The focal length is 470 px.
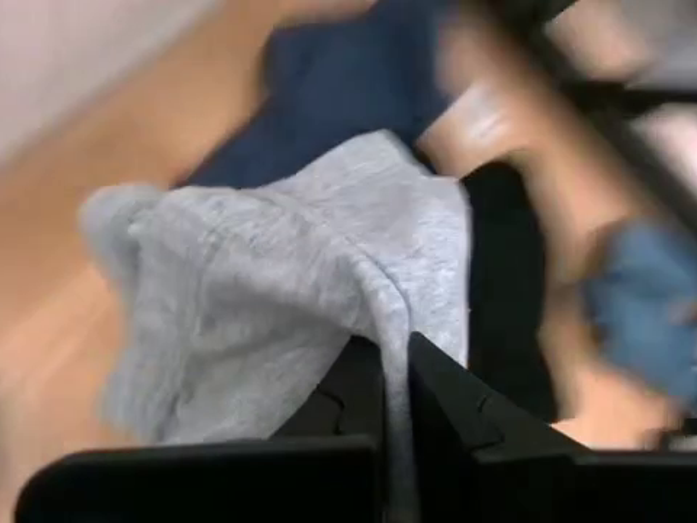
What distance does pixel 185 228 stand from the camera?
13.0cm

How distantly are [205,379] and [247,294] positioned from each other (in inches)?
1.09

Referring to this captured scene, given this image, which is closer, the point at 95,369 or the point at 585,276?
the point at 95,369

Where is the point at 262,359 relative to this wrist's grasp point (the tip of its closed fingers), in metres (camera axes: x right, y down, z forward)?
(-0.031, 0.004, 0.008)

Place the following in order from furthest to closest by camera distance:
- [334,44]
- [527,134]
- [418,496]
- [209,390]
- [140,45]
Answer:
1. [527,134]
2. [334,44]
3. [140,45]
4. [209,390]
5. [418,496]

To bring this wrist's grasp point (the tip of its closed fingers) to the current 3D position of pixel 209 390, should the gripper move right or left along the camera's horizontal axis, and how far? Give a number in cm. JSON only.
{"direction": "left", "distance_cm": 4.6}

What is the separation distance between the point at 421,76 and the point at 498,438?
1.016 ft

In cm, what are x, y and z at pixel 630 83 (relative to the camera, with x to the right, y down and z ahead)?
(23.7, -15.0, 39.4)

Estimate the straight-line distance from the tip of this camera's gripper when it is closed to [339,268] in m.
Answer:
0.022

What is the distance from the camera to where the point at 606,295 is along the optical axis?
1.109 feet

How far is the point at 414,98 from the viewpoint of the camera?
0.328 meters

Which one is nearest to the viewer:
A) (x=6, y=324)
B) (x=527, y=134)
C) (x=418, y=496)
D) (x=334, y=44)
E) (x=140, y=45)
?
(x=418, y=496)

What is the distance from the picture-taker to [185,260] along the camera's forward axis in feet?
0.419

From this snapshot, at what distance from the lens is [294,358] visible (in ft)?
0.368

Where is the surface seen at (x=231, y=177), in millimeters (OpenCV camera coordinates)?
(-65, -46, 261)

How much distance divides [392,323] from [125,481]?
0.068 metres

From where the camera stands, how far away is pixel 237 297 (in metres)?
0.119

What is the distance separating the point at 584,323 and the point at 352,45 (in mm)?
266

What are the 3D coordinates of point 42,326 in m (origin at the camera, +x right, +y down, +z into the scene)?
(-0.137, 0.029, 0.208)

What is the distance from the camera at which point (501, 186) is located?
321mm

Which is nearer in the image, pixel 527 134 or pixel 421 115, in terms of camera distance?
pixel 421 115

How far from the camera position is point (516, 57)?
0.424 m

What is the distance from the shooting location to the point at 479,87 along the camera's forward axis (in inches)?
15.62

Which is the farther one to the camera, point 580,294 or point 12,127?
point 580,294

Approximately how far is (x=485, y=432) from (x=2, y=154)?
24.3 cm

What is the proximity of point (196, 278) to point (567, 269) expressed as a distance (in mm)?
328

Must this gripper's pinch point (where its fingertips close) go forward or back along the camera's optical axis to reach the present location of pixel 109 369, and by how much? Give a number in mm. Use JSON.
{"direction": "forward", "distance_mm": 105}
